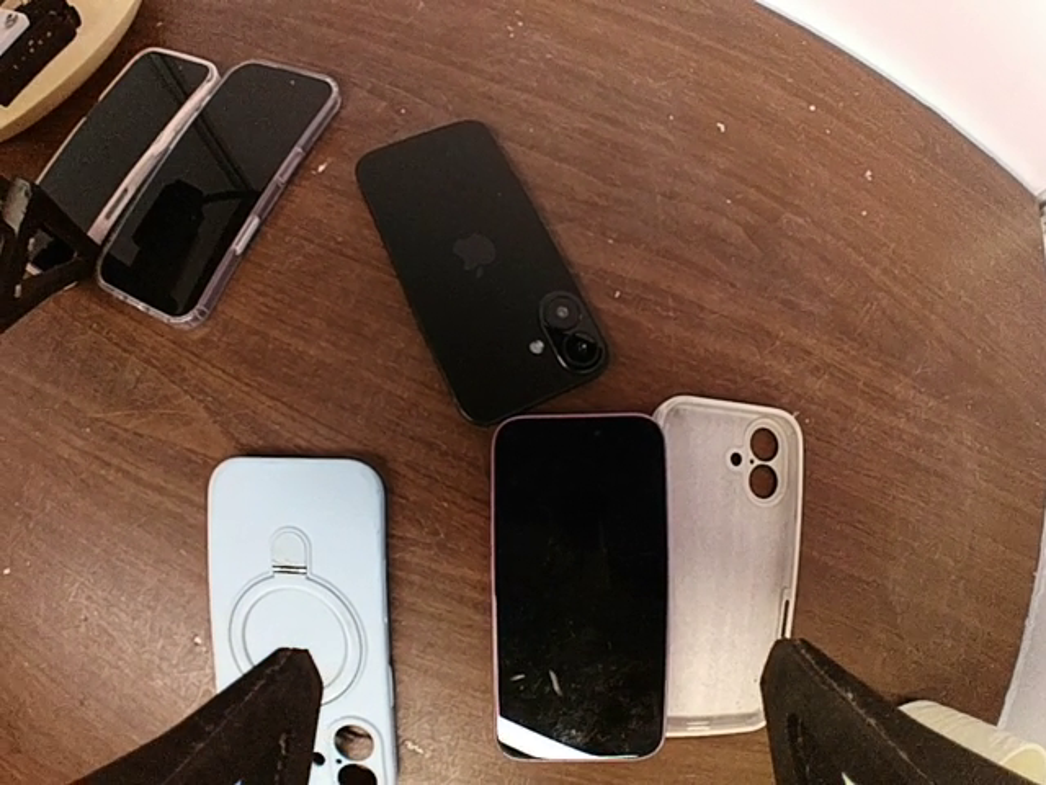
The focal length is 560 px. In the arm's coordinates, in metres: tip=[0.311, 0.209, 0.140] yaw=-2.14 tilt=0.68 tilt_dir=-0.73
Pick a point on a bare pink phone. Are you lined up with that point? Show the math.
Bare pink phone: pixel (581, 579)
Spot straight below the gripper: (500, 605)
Offset right in the picture ≈ 0.033 m
Offset up in the picture ≈ 0.010 m
Picture right, in the arm's axes = (cos(yaw), sin(yaw)) = (cos(-2.14), sin(-2.14)) = (-0.539, -0.842)
Picture up, in the arm's axes = (-sin(yaw), cos(yaw)) = (0.842, -0.539)
Move = offset right × picture right + offset up × picture up = 0.033 × (-0.539, -0.842) + 0.010 × (0.842, -0.539) = (-0.009, -0.033) m
Target = tip + move = (0.311, 0.209) + (-0.009, -0.033) = (0.302, 0.176) m
Distance to move = √((-0.009)² + (-0.033)²) = 0.034 m
Lined up (within 0.02 m)? 0.034 ≥ 0.02, so no
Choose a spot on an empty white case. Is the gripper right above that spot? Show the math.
Empty white case: pixel (728, 565)
Spot straight below the gripper: (500, 605)
Offset right in the picture ≈ 0.102 m
Offset up in the picture ≈ 0.012 m
Picture right, in the arm's axes = (cos(yaw), sin(yaw)) = (cos(-2.14), sin(-2.14)) = (-0.539, -0.842)
Picture up, in the arm's axes = (-sin(yaw), cos(yaw)) = (0.842, -0.539)
Move = offset right × picture right + offset up × picture up = 0.102 × (-0.539, -0.842) + 0.012 × (0.842, -0.539) = (-0.045, -0.092) m
Target = tip + move = (0.311, 0.209) + (-0.045, -0.092) = (0.266, 0.117) m
Distance to move = √((-0.045)² + (-0.092)²) = 0.102 m
Lined up (within 0.02 m)? 0.102 ≥ 0.02, so no
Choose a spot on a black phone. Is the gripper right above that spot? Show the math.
Black phone: pixel (482, 270)
Spot straight below the gripper: (500, 605)
Offset right in the picture ≈ -0.008 m
Offset up in the picture ≈ 0.142 m
Picture right, in the arm's axes = (cos(yaw), sin(yaw)) = (cos(-2.14), sin(-2.14)) = (-0.539, -0.842)
Picture up, in the arm's axes = (-sin(yaw), cos(yaw)) = (0.842, -0.539)
Move = offset right × picture right + offset up × picture up = -0.008 × (-0.539, -0.842) + 0.142 × (0.842, -0.539) = (0.124, -0.070) m
Target = tip + move = (0.311, 0.209) + (0.124, -0.070) = (0.435, 0.139) m
Distance to move = √(0.124² + (-0.070)²) = 0.142 m
Lined up (within 0.02 m)? 0.142 ≥ 0.02, so no
